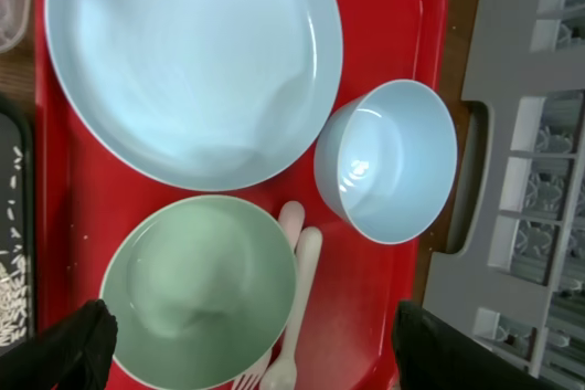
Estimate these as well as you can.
| fingertips to the green bowl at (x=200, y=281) | 16.7 centimetres |
